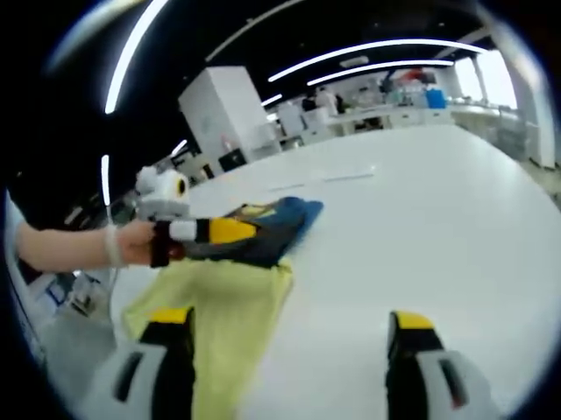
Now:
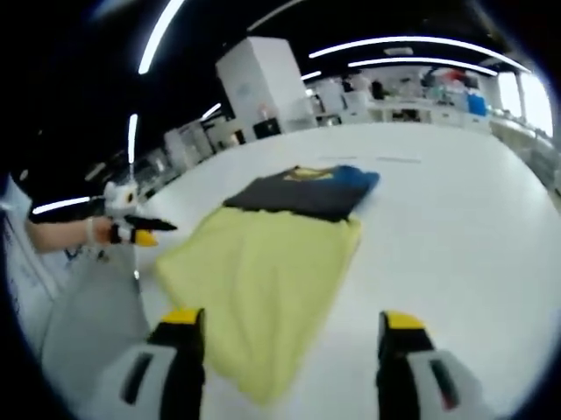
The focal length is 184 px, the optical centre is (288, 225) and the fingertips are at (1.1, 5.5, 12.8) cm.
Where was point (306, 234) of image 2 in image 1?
[239, 284]
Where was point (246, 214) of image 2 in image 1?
[194, 264]
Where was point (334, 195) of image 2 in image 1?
[269, 235]
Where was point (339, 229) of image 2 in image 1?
[270, 275]
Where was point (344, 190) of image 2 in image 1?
[279, 228]
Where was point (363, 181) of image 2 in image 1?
[300, 215]
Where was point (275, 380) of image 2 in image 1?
out of view
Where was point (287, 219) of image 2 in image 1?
[227, 267]
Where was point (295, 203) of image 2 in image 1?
[234, 249]
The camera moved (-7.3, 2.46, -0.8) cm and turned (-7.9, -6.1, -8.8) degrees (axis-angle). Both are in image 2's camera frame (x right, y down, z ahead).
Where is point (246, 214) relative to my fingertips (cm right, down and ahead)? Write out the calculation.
Same point in image 1: (194, 264)
Lens distortion: too large to triangulate
Estimated depth ≈ 35.7 cm
Right of the camera ≈ -8.3 cm
Down from the camera ≈ -2.2 cm
From the fingertips = (right, down, depth) − fingertips = (-8.3, -2.2, 35.7) − (1.1, 5.5, 12.8) = (-9.4, -7.7, 22.9) cm
Is that point where the fingertips would close? no
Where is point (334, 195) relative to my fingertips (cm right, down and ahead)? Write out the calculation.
Same point in image 1: (269, 235)
Lens distortion: small
Corrected for the turn = (269, 235) rotated by (7.9, 6.1, 8.8) degrees = (289, 208)
Parallax in x = 289 − 334 = -45 px
Pixels from centre = 289 − 288 = 1 px
Depth = (focal length × move right − pixels from centre × move ahead) / parallax = (184 × (-7.3) − 1 × (-0.8)) / (-45) = (-1343.2 − (-0.8)) / (-45) = -1342.4 / (-45) = 29.8 cm
Right of the camera ≈ 7.6 cm
Down from the camera ≈ -5.1 cm
From the fingertips = (right, down, depth) − fingertips = (7.6, -5.1, 29.8) − (1.1, 5.5, 12.8) = (6.5, -10.6, 17.0) cm
Is that point where the fingertips would close? no
